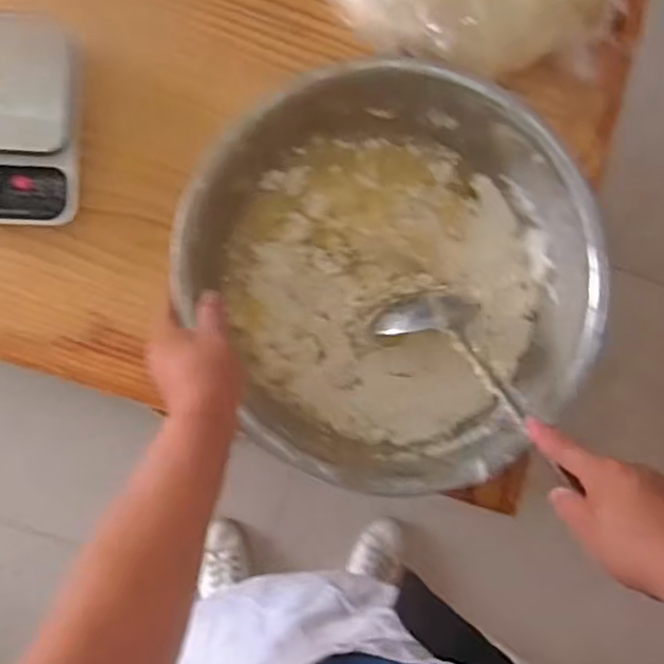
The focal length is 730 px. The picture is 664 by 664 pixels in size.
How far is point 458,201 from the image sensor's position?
66.3 centimetres

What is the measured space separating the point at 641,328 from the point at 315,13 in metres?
1.055

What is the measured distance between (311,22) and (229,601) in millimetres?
604

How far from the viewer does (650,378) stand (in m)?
1.489

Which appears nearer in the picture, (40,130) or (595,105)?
(40,130)

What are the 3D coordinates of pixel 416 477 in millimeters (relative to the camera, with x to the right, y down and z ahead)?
(62, 108, 543)

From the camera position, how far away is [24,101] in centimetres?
58.7

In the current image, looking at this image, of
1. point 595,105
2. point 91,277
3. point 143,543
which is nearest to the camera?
point 143,543

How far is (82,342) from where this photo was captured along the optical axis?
60.3cm

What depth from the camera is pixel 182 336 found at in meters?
0.514

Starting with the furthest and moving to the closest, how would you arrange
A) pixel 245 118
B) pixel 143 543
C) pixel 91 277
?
pixel 91 277, pixel 245 118, pixel 143 543

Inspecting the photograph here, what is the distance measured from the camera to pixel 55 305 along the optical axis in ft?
1.990

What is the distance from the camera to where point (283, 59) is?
0.666 m

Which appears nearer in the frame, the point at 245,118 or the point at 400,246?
the point at 245,118

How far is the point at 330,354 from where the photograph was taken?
0.632m

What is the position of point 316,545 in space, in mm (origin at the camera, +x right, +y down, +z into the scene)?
(-27, 370, 1260)

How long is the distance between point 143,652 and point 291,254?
0.349 meters

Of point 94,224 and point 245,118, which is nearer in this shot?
point 245,118

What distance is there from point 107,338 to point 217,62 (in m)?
0.265

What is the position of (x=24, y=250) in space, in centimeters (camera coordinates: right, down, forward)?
(-25.6, -6.8, 60.6)

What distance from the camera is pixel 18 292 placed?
59.8 cm

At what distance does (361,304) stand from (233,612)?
0.364 meters

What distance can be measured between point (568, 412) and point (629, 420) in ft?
0.392
